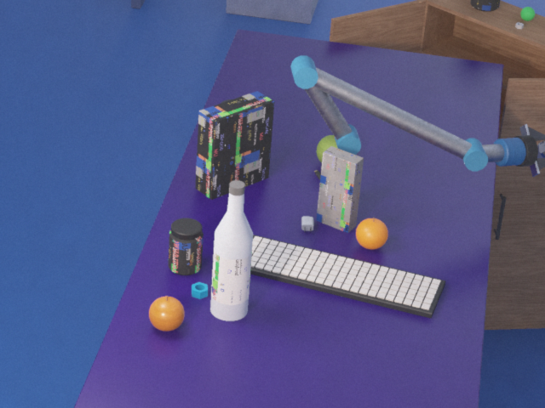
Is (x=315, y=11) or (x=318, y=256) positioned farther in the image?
(x=315, y=11)

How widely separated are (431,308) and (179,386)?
575 millimetres

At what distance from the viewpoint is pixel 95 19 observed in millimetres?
5920

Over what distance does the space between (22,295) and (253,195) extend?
3.773 feet

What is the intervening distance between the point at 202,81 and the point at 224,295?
261.4 centimetres

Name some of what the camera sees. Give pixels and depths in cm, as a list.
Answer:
- box (234, 144): 338.8 cm
- jar (186, 246): 311.8 cm

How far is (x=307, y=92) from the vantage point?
327.1cm

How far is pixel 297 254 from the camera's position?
3229 mm

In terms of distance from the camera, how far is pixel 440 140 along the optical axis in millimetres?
3303

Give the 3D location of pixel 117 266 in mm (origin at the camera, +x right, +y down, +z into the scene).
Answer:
(-461, 187, 4495)

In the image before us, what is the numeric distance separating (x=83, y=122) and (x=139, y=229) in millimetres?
693

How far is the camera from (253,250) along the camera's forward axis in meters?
3.232

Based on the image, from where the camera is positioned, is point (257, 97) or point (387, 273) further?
point (257, 97)

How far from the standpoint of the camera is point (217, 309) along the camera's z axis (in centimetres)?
303.4

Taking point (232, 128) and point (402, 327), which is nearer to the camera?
point (402, 327)

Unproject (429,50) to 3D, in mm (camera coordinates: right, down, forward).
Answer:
(458, -448, 4392)

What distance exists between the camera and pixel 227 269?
297.3 centimetres

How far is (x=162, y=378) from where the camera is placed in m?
2.869
